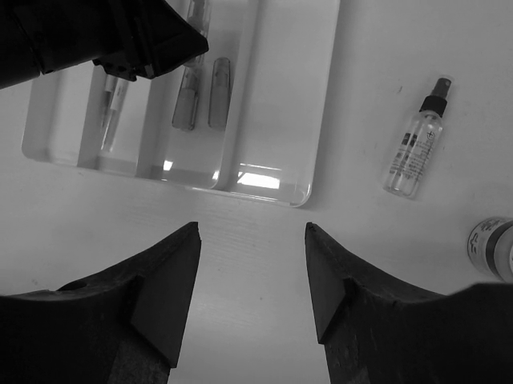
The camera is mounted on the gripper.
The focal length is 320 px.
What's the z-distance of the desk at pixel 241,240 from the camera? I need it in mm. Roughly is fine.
Roughly 372 millimetres.
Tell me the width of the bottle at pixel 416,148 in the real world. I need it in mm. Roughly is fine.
Looks like 34 millimetres.
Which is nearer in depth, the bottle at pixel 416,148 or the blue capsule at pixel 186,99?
The bottle is nearer.
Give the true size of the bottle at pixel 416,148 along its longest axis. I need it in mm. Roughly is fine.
It's 128 millimetres long.
